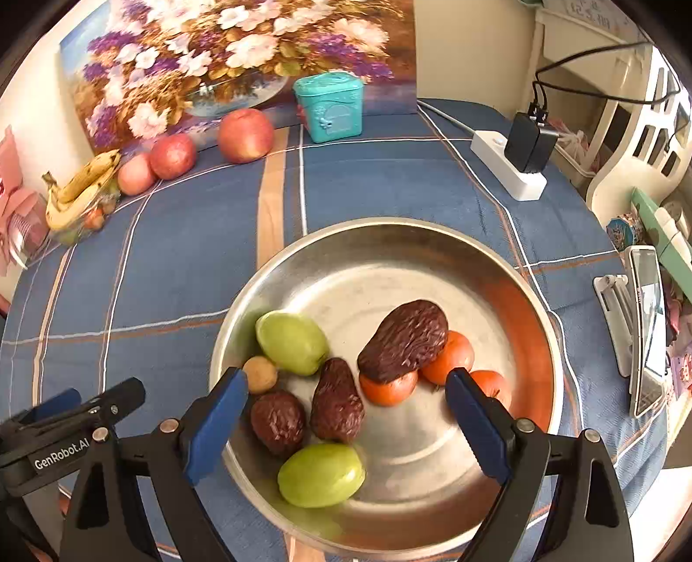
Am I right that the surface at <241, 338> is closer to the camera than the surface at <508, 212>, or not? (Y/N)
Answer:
Y
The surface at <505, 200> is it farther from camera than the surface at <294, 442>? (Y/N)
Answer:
Y
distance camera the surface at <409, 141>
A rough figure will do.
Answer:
0.31 m
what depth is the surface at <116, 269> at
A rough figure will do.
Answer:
0.24 m
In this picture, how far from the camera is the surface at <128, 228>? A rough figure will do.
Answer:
0.28 m
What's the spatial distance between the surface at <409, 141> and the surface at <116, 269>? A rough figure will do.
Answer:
0.41 m
